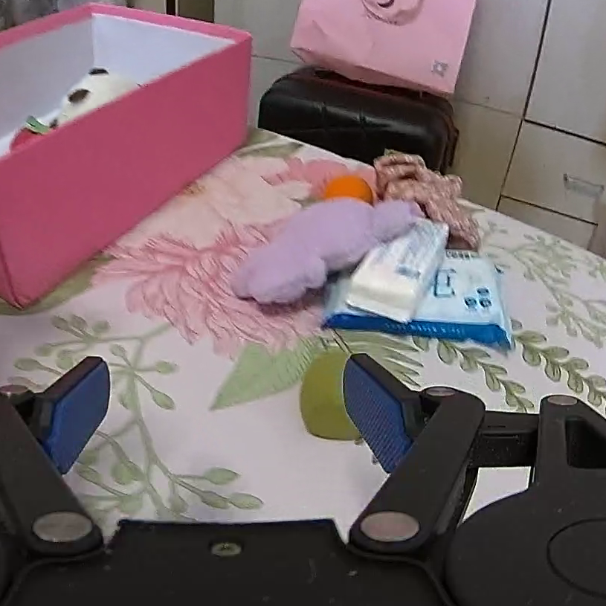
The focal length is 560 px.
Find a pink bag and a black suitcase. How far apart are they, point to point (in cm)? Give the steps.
Pink bag: pixel (387, 12), depth ≈ 89.8 cm
Black suitcase: pixel (354, 119), depth ≈ 93.8 cm
Difference in the image plane ≈ 20.4 cm
Depth difference = 93.8 - 89.8 = 4.0 cm
Straight-line distance = sqrt(difference in the image plane^2 + depth difference^2) = sqrt(20.4^2 + 4.0^2) = 20.8 cm
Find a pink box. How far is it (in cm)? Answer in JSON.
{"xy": [39, 203], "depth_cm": 32.0}
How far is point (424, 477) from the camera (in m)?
0.068
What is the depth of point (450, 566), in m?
0.047
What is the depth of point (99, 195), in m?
0.366
